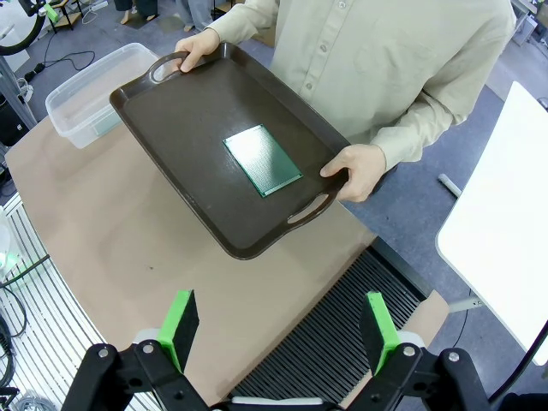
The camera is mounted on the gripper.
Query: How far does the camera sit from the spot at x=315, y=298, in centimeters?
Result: 62.8 cm
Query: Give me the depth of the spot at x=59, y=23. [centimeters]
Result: 195.8 cm
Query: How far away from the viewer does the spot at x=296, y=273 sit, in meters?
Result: 0.644 m
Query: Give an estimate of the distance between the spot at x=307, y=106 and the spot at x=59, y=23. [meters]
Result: 2.933 m
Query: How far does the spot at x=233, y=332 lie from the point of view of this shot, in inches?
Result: 23.0 in
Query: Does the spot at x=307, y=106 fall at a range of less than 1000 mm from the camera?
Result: yes
